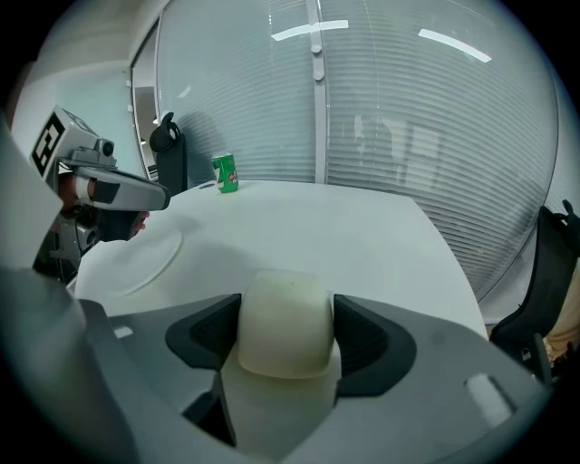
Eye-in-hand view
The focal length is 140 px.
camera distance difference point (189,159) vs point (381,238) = 51.7 centimeters
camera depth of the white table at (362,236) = 18.2 centimeters
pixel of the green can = (225,172)
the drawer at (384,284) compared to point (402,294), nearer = Not visible
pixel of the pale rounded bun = (285,337)
